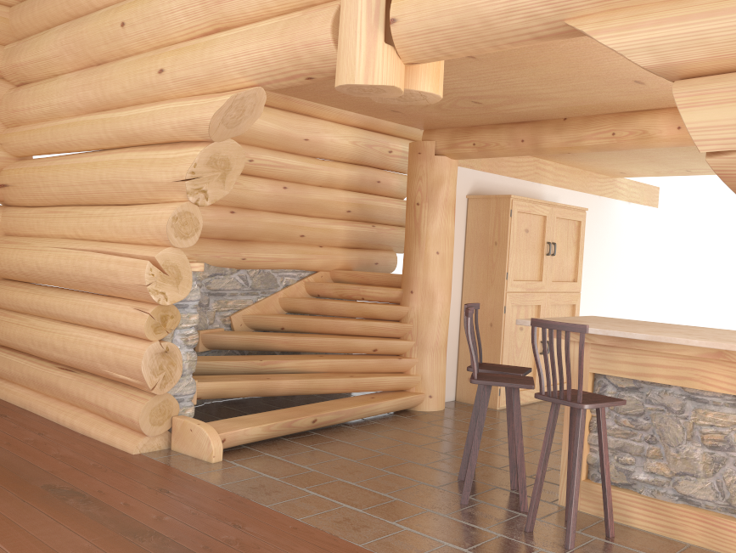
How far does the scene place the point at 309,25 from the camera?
180 inches

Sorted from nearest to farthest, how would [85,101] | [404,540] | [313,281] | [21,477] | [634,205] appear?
1. [404,540]
2. [21,477]
3. [85,101]
4. [313,281]
5. [634,205]

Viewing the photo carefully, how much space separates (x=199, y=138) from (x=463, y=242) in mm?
4104

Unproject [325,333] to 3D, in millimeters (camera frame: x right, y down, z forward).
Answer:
(-467, 624, 8244)

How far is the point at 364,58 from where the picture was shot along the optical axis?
4.18 meters

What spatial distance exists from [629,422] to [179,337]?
3.46m

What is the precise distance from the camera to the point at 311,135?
27.7 feet

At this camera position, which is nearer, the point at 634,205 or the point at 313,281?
the point at 313,281

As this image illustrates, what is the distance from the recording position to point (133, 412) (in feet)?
19.2

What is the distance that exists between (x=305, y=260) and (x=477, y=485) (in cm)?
382

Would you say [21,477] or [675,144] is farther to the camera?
[675,144]

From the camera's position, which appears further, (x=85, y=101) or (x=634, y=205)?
(x=634, y=205)

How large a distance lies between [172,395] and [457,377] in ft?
12.7

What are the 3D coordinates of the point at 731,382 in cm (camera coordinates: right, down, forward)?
(215, 63, 452)

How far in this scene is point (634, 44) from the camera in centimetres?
326

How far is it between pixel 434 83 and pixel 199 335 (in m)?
4.04

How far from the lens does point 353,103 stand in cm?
695

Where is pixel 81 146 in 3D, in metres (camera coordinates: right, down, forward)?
(-2.60, -1.18, 6.75)

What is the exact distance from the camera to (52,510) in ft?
14.7

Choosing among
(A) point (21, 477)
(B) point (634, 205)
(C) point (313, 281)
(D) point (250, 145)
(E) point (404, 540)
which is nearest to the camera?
(E) point (404, 540)

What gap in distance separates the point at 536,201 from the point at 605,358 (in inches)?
159

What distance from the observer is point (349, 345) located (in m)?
7.98

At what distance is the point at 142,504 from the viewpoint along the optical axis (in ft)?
15.4
